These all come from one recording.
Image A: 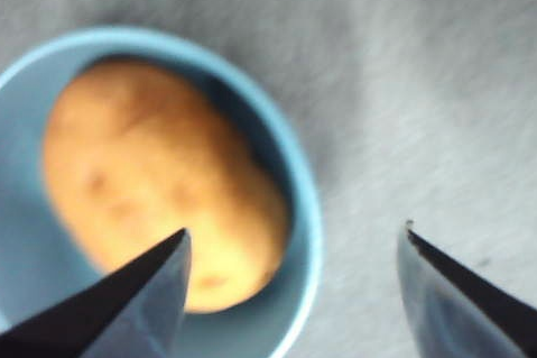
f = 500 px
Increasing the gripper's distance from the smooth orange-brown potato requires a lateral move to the right.
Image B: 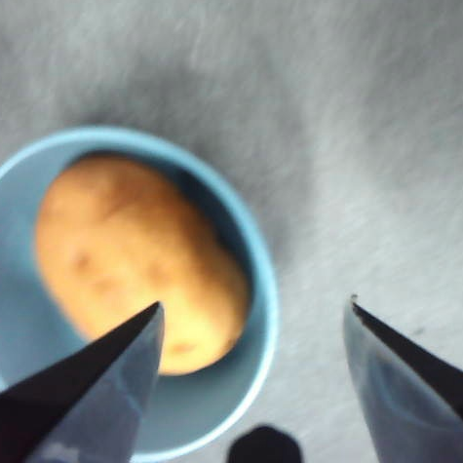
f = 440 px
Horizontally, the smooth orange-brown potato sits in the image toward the left.
